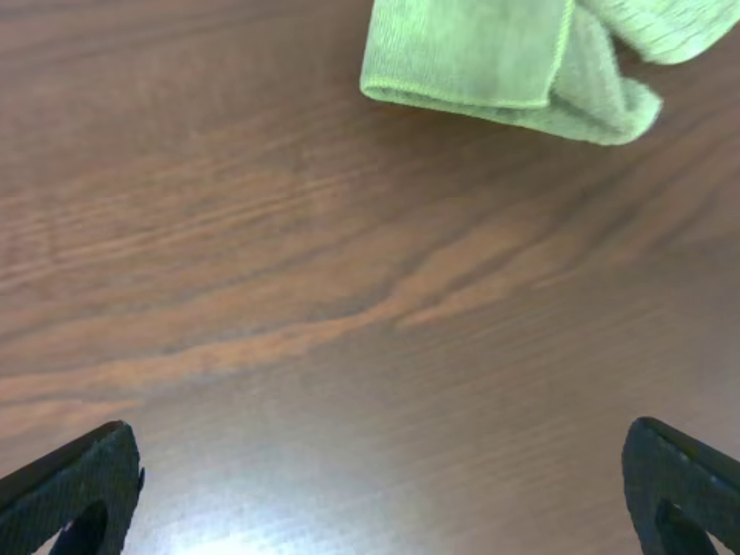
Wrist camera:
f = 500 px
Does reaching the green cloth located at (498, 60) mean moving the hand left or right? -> Right.
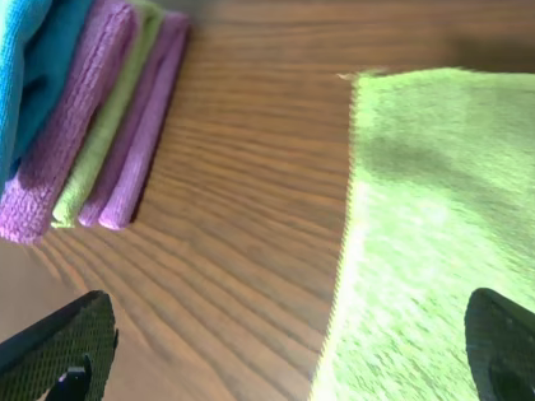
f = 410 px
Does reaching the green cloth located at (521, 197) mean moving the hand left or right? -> Right.
